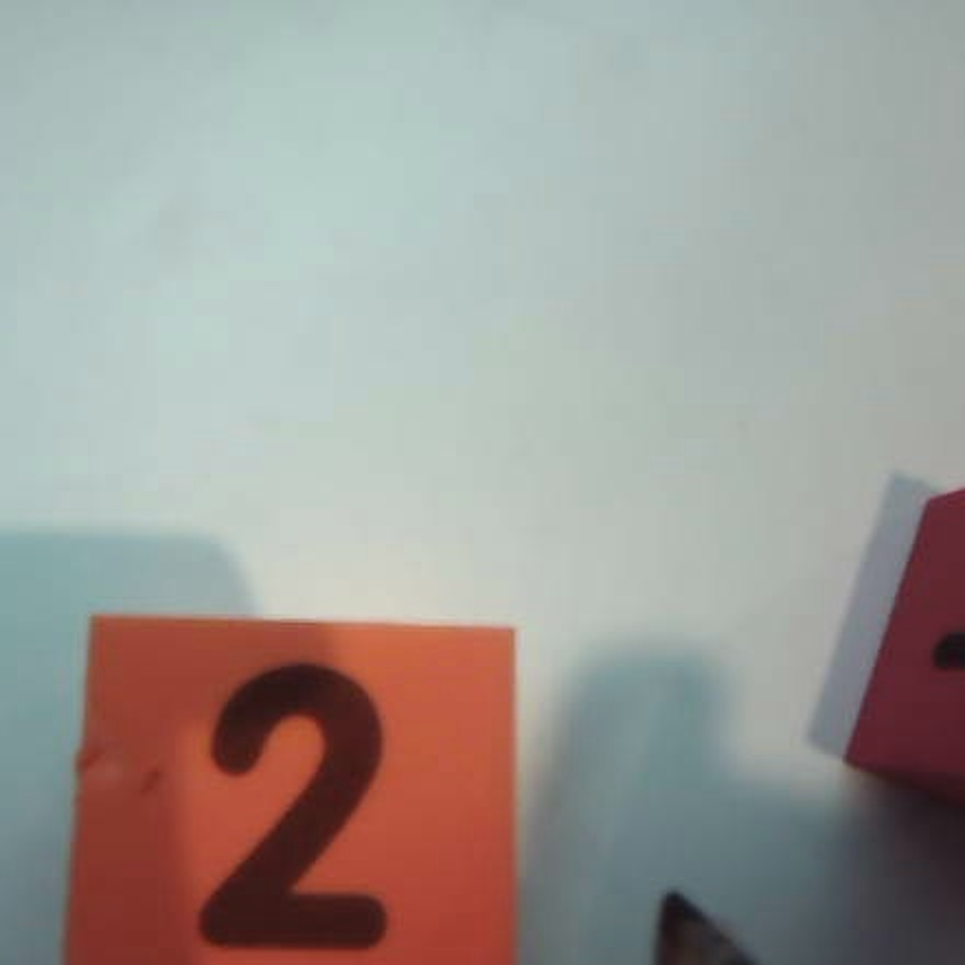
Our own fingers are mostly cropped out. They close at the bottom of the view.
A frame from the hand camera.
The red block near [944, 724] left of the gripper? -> no
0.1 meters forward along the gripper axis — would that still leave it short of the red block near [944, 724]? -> no
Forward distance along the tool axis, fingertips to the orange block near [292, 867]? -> Roughly 1.5 centimeters ahead of the tips.
